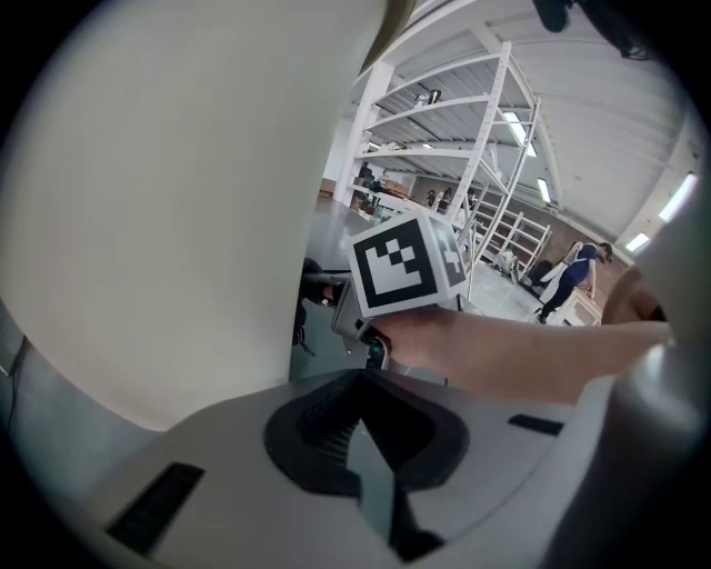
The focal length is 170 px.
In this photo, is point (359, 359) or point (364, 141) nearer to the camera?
point (359, 359)

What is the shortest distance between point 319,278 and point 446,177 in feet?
6.349

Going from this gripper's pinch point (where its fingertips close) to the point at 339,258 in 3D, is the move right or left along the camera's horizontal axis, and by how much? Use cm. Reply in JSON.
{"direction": "left", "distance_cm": 8.9}

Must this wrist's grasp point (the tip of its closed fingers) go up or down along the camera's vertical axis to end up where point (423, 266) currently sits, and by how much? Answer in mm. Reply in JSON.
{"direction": "up", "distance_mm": 65}

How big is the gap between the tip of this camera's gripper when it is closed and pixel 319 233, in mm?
916

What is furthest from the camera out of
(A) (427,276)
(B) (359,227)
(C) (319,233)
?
(B) (359,227)

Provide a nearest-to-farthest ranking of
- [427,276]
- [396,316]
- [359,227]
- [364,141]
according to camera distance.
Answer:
[427,276], [396,316], [359,227], [364,141]

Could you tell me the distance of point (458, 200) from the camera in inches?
32.27

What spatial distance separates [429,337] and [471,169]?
107.3 centimetres

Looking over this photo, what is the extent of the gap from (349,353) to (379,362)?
3.5 centimetres

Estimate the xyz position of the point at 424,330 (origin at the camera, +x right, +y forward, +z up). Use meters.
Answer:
(0.059, 0.139, -0.040)

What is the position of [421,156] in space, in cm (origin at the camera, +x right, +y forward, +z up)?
(49.4, 106.7, 100.5)

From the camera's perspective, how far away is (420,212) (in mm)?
95

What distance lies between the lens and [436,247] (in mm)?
93

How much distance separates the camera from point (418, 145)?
179.3 centimetres

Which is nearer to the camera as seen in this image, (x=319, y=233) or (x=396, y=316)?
(x=396, y=316)

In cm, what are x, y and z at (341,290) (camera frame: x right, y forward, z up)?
(-1.6, 16.2, -0.5)

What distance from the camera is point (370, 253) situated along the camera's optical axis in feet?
0.397

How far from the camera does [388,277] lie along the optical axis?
0.373 ft

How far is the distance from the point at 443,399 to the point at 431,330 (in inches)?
2.79

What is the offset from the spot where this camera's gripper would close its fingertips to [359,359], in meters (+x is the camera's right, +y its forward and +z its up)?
(-0.006, 0.060, -0.025)

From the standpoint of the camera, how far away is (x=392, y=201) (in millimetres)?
1355

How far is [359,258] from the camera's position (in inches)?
4.99

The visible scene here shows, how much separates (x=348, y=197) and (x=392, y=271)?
266.0cm

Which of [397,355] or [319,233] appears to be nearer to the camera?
[397,355]

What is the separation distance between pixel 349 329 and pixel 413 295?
0.068m

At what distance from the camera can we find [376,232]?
116mm
